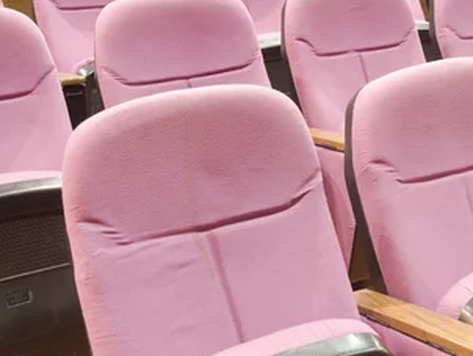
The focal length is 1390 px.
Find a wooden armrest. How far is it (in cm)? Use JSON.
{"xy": [437, 330], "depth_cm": 295.1}
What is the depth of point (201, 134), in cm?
303.6
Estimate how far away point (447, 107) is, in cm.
337.7
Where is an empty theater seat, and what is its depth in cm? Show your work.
Pixel: (174, 44)
Edge pixels: (94, 50), (256, 36)
Size in pixels = sqrt((256 - 94)**2 + (50 - 36)**2) = 163 px
Real size ~ 47.6 cm
Distance from the camera = focal length * real size / size in pixels = 1390 * 47.6 / 163 = 405.9 cm
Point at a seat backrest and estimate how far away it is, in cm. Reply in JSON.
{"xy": [194, 229], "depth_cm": 302.0}
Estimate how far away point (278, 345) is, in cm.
280.8
